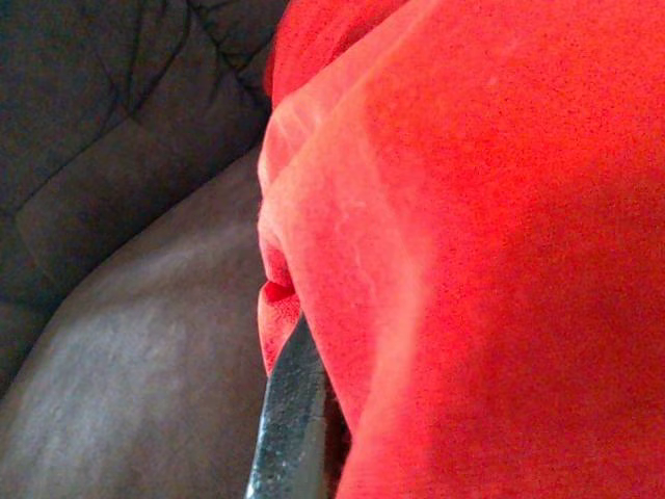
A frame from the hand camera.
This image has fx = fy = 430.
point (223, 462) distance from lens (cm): 24
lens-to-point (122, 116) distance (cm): 48
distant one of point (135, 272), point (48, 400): point (135, 272)
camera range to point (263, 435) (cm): 6
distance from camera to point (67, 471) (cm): 29
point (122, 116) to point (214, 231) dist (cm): 22
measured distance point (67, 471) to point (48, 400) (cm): 10
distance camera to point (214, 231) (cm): 38
